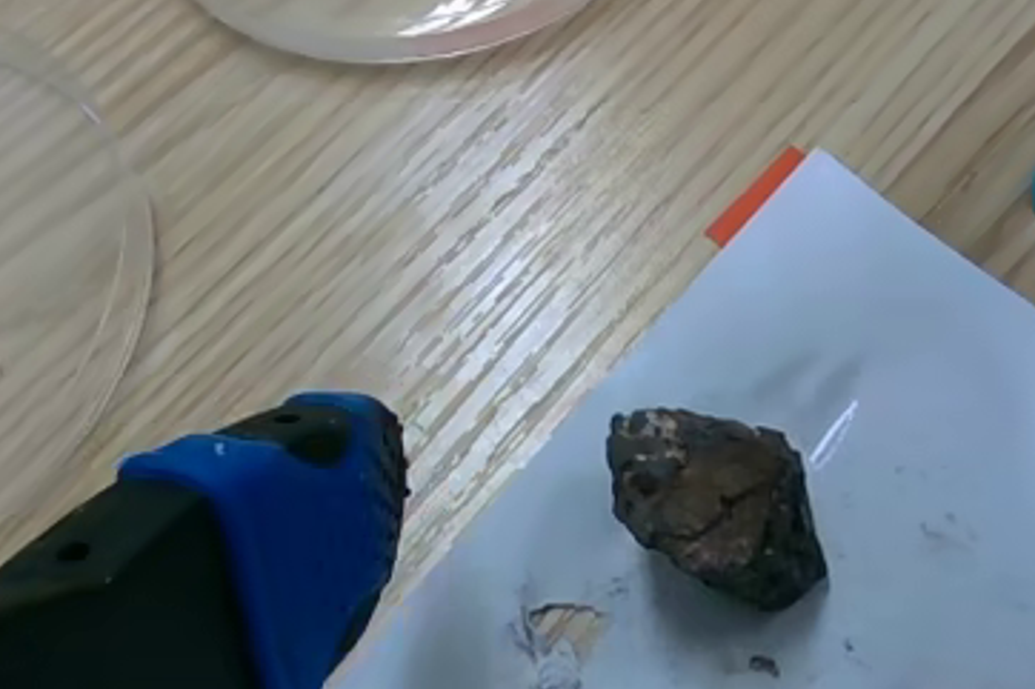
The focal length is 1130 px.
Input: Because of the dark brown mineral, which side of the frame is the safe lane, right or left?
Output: left
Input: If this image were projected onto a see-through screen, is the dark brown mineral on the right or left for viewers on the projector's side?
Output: right
